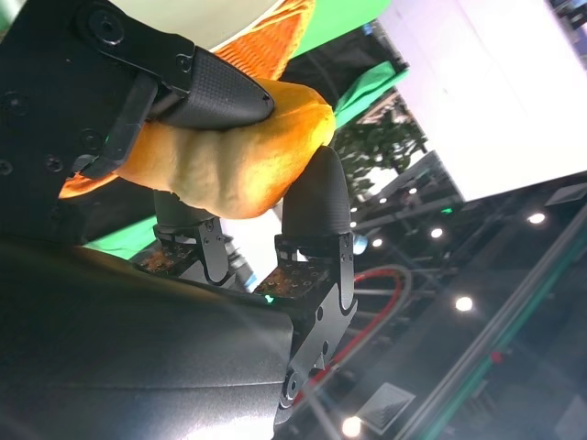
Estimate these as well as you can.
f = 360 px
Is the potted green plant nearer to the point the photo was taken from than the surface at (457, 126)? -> No.
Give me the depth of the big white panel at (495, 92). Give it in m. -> 2.05 meters.
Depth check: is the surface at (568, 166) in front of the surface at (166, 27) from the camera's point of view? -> No.
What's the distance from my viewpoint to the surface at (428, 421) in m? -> 2.74 meters.
